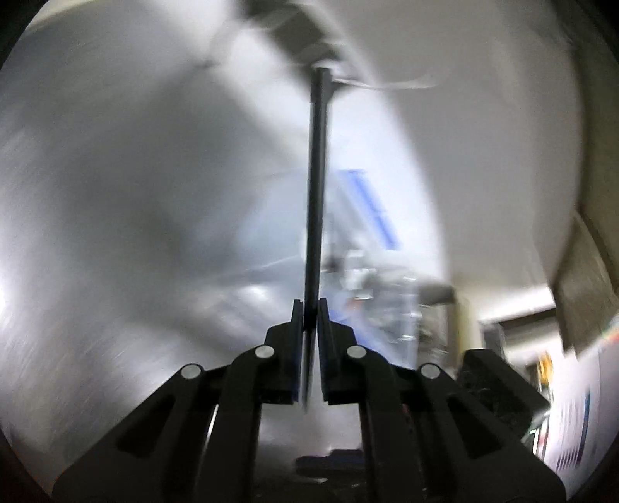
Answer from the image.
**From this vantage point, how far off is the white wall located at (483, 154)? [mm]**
356

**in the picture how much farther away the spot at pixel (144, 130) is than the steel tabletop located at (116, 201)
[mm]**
36

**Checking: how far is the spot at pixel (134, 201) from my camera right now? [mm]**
206

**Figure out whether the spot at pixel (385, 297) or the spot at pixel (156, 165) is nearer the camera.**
spot at pixel (156, 165)

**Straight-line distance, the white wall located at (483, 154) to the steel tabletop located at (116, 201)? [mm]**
594

